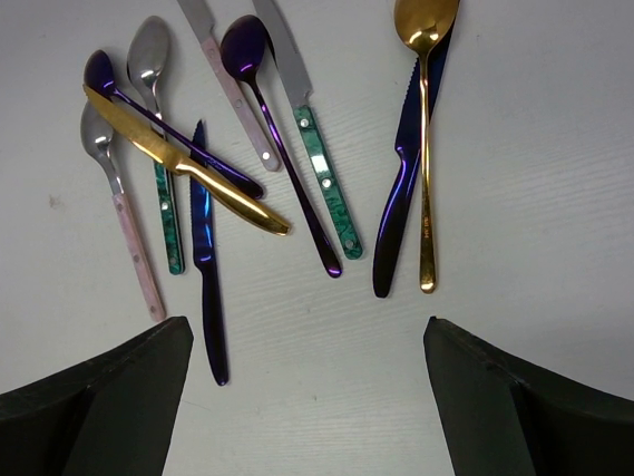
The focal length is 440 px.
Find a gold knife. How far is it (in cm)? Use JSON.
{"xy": [126, 125], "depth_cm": 35.5}
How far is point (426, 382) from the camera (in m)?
0.306
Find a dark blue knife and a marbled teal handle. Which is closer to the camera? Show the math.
Dark blue knife: pixel (201, 201), depth ≈ 35.2 cm
Marbled teal handle: pixel (317, 151), depth ≈ 31.0 cm
Depths: 31.0 < 35.2
Closer to the camera: marbled teal handle
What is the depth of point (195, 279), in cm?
36.5
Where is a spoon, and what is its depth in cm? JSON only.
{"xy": [243, 47], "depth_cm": 31.6}
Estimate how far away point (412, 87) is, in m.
0.287
